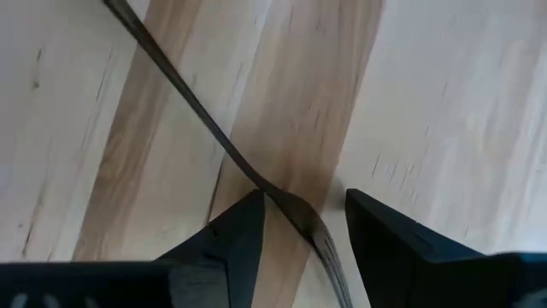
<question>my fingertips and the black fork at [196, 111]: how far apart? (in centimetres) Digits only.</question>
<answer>5.4</answer>
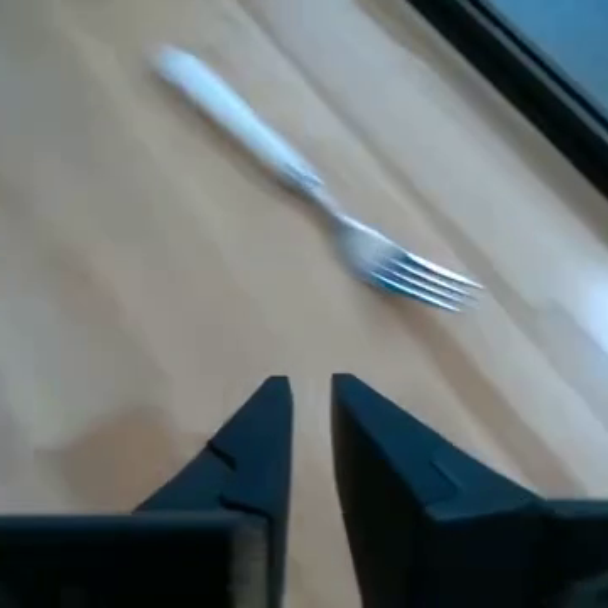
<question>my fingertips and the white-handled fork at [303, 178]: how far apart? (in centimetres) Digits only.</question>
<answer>14.5</answer>
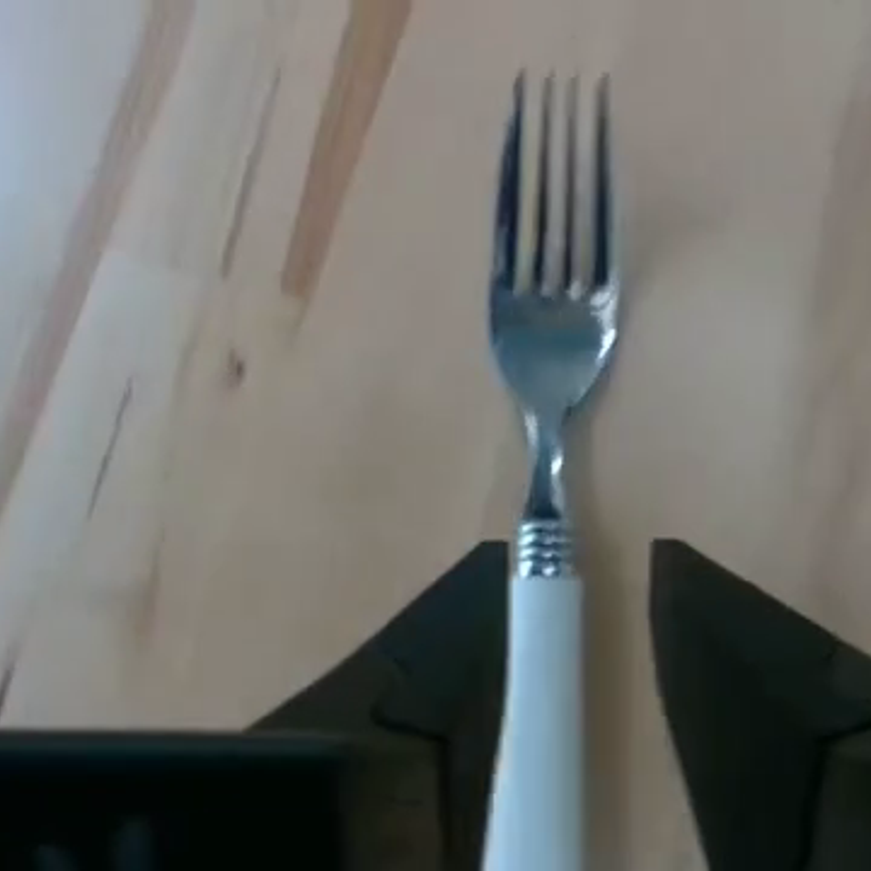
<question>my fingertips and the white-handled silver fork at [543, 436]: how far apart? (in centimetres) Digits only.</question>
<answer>3.0</answer>
